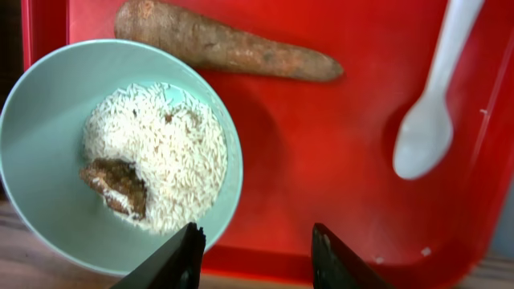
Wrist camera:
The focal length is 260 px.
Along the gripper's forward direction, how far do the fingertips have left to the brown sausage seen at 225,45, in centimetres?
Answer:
7.7
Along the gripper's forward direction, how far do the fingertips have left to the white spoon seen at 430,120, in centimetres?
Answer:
8.8
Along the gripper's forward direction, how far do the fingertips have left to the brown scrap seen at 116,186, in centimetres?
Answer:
5.4
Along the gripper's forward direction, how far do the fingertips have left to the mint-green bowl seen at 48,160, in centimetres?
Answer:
6.1
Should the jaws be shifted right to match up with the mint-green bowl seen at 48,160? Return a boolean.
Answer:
false
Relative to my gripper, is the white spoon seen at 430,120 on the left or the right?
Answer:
right
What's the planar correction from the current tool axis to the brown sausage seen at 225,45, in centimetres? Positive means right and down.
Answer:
(-1.6, -5.9)
